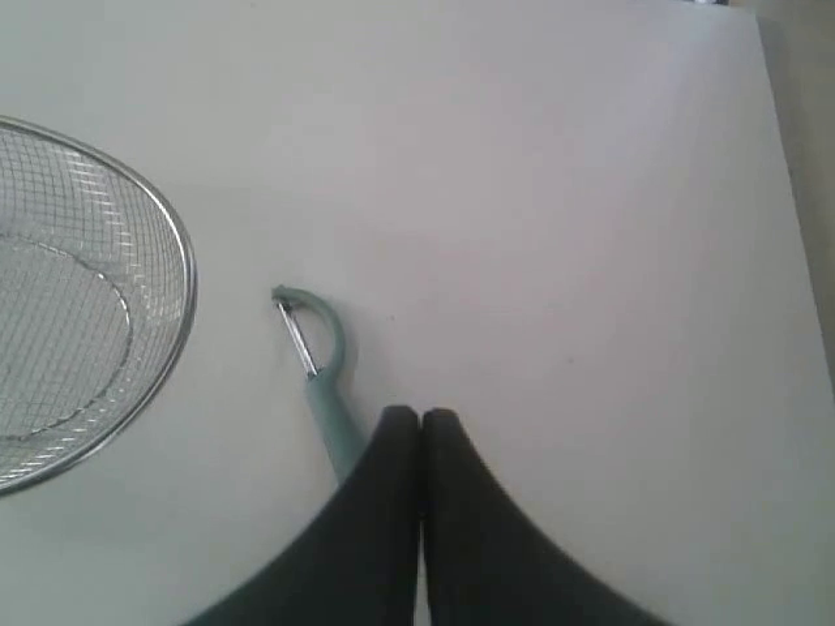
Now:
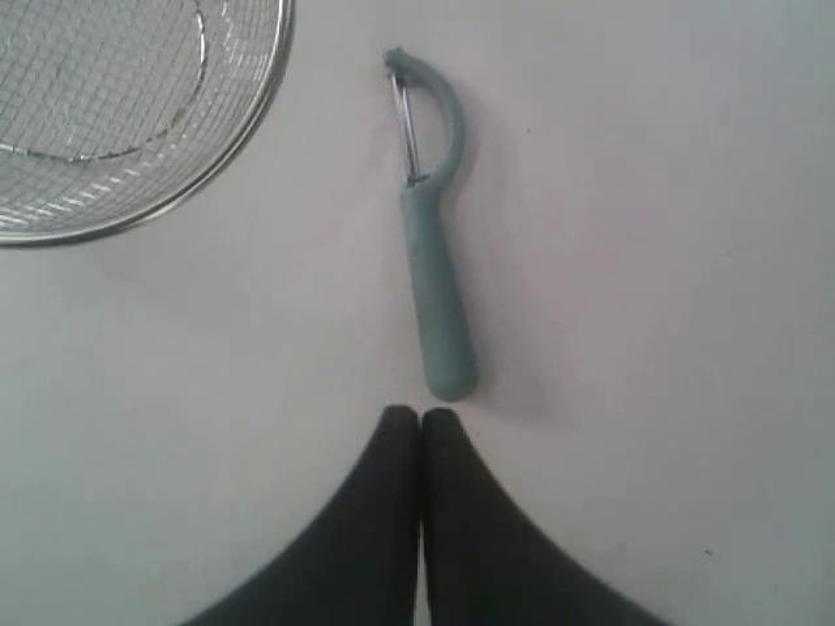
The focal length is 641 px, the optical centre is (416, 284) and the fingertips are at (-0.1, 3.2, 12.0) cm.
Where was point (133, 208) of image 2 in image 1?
[75, 450]
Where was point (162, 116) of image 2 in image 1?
[100, 381]
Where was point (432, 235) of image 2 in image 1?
[336, 411]
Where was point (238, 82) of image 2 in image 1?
[159, 336]
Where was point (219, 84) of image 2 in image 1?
[145, 343]
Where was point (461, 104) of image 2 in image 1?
[336, 313]
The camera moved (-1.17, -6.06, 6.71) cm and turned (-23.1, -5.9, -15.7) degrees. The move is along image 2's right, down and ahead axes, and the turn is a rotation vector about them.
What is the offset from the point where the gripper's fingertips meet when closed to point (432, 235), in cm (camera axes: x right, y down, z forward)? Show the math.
In image 1: (336, 411)
Lens distortion: small
Corrected for the turn = (336, 411) rotated by (23.1, 5.9, 15.7) degrees = (407, 135)
Disparity in y = 135 - 235 = -100 px
Pixels from centre = 135 - 284 = -149 px
Depth = (focal length * move down - pixels from centre * move ahead) / disparity = (641 * (-6.06) - (-149) * 6.71) / (-100) = (-3884.46 - (-999.79)) / (-100) = -2884.67 / (-100) = 28.8 cm
Right of the camera = (x - centre x) * depth / focal length = (432 - 416) * 28.8 / 641 = 0.7 cm
Down from the camera = (y - centre y) * depth / focal length = (235 - 284) * 28.8 / 641 = -2.2 cm
From the fingertips = (right, down, depth) - fingertips = (0.7, -2.2, 28.8) - (-0.1, 3.2, 12.0) = (0.8, -5.4, 16.8) cm
Between the fingers? no
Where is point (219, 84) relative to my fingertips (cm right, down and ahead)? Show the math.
In image 1: (145, 343)
Lens distortion: small
Corrected for the turn = (145, 343) rotated by (23.1, 5.9, 15.7) degrees = (235, 12)
Disparity in y = 12 - 84 = -72 px
Pixels from centre = 12 - 284 = -272 px
Depth = (focal length * move down - pixels from centre * move ahead) / disparity = (641 * (-6.06) - (-272) * 6.71) / (-72) = (-3884.46 - (-1825.12)) / (-72) = -2059.34 / (-72) = 28.6 cm
Right of the camera ≈ -8.6 cm
Down from the camera ≈ -8.8 cm
From the fingertips = (right, down, depth) - fingertips = (-8.6, -8.8, 28.6) - (-0.1, 3.2, 12.0) = (-8.5, -12.0, 16.6) cm
Between the fingers? no
